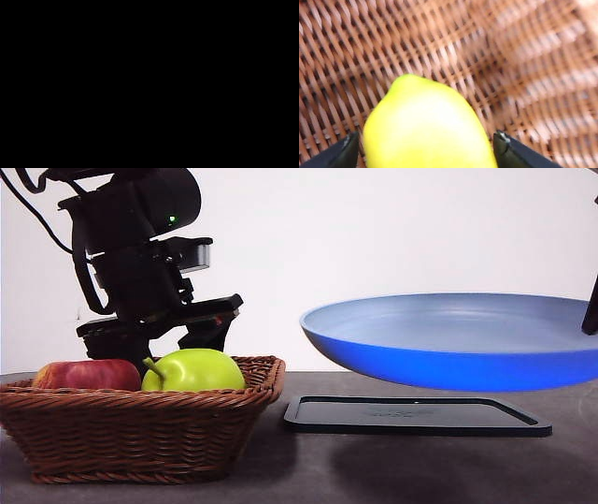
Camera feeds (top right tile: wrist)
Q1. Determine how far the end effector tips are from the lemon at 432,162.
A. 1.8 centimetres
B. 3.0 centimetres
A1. B

